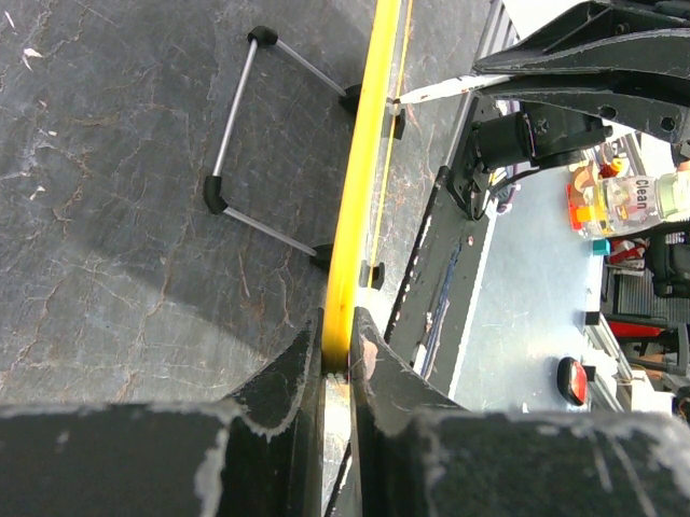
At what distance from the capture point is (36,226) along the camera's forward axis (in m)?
0.236

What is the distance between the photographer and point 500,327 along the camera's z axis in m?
0.609

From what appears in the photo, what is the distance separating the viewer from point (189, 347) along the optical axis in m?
0.291

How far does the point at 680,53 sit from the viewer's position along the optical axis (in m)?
0.224

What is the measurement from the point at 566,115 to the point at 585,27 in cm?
26.1

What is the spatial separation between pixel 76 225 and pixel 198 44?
15.3 cm

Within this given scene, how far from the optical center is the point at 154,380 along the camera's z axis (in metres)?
0.273

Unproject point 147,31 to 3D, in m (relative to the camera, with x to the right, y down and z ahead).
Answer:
(-0.125, -0.143, 0.291)

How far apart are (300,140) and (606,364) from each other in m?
0.821

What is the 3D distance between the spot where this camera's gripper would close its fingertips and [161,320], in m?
0.170

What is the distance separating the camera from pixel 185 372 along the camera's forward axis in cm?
28.8

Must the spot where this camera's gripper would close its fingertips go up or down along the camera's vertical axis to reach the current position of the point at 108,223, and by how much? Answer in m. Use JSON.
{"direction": "up", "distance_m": 0.039}

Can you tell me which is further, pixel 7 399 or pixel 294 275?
pixel 294 275

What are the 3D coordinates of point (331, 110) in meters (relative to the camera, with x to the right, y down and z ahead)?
(-0.012, -0.131, 0.413)

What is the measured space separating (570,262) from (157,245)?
76.8cm

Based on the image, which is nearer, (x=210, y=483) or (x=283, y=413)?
(x=210, y=483)

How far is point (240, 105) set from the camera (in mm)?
340

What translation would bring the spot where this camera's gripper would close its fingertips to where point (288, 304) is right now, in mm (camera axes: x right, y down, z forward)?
(-40, 16, 204)

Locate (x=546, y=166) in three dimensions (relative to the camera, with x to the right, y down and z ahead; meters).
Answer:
(0.233, -0.107, 0.540)

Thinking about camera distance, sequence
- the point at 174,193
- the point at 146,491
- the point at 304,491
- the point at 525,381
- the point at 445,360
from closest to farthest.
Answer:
the point at 146,491 → the point at 304,491 → the point at 174,193 → the point at 445,360 → the point at 525,381

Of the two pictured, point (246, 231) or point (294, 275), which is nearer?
point (246, 231)

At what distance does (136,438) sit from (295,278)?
330 mm

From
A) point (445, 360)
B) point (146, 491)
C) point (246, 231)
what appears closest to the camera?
point (146, 491)

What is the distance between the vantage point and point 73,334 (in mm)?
244

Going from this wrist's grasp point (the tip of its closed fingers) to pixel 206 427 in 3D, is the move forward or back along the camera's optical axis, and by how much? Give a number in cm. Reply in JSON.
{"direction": "back", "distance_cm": 11.4}

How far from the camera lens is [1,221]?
225mm

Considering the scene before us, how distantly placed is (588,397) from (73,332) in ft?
2.755
